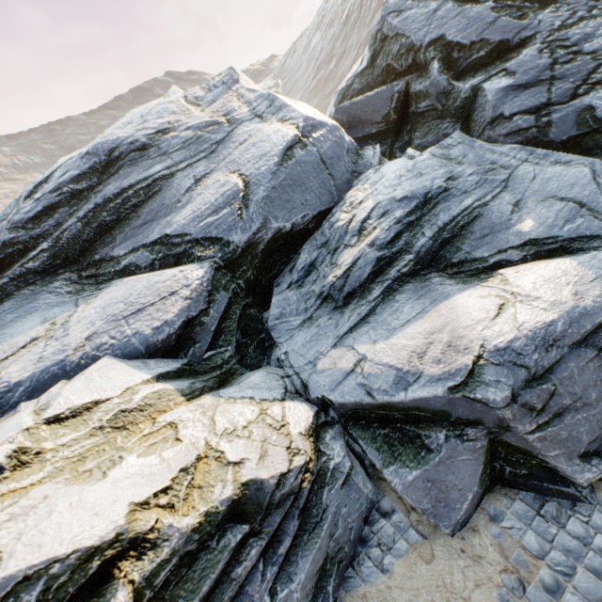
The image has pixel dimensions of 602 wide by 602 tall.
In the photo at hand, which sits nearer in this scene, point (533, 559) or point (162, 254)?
point (533, 559)

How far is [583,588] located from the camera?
3316mm

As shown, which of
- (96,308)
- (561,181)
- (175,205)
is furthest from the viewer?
(175,205)

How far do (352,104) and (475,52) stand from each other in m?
3.98

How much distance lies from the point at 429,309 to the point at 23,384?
6.70 m

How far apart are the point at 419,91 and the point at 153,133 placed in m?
8.79

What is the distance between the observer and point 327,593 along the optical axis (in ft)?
12.6

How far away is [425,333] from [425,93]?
923 cm

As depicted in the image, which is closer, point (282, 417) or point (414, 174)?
point (282, 417)

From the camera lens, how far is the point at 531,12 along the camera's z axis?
26.8 ft

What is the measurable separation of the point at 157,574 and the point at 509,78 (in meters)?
11.7

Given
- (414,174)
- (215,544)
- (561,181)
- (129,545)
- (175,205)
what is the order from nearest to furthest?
1. (129,545)
2. (215,544)
3. (561,181)
4. (414,174)
5. (175,205)

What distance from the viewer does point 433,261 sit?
18.0 feet

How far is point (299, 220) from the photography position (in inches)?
278

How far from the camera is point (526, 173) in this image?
18.1 feet

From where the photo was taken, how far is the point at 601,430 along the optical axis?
371 cm

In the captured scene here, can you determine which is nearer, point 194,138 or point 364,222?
point 364,222

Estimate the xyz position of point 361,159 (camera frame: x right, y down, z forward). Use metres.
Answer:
(1.73, -4.04, 8.59)

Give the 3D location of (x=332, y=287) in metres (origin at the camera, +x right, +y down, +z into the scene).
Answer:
(0.63, -0.27, 6.03)

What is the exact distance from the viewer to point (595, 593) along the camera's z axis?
326 centimetres

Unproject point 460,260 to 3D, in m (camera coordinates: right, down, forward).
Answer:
(2.75, -0.71, 5.20)

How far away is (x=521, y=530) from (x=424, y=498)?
4.34 feet

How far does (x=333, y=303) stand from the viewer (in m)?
5.98
